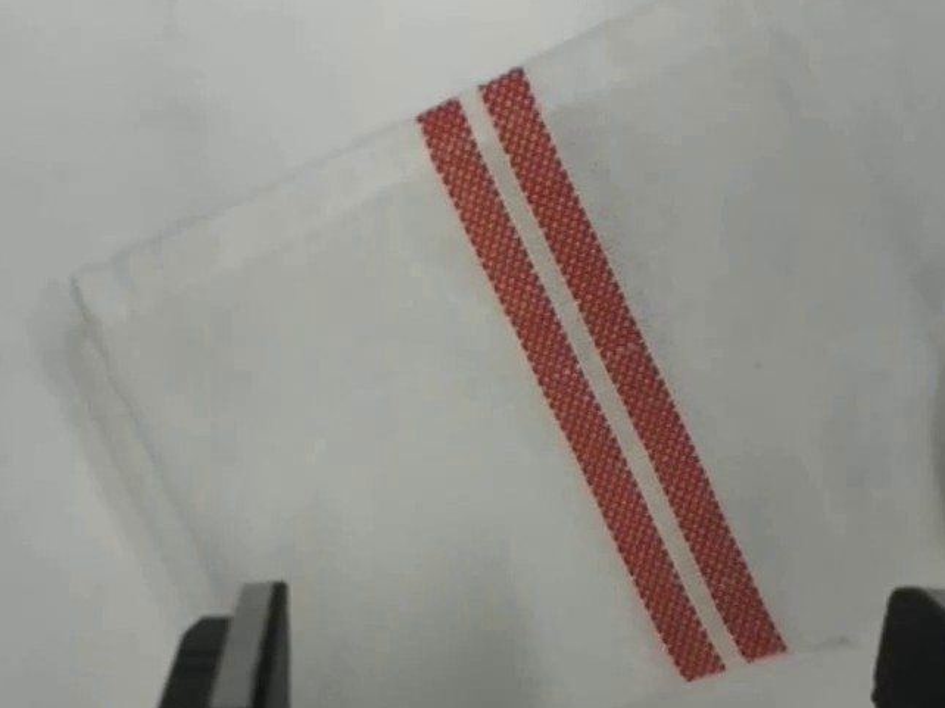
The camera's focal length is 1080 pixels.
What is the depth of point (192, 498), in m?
0.269
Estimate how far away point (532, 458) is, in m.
0.262
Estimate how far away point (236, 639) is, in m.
0.141
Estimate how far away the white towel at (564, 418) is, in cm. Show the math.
Actual size ≈ 14.7 cm
Opposite edges: (424, 113), (684, 677)
Size in pixels = √((684 - 424)² + (677 - 113)²) = 621 px
Depth = focal length · actual size / size in pixels = 1080 · 14.7 / 621 = 25.6 cm
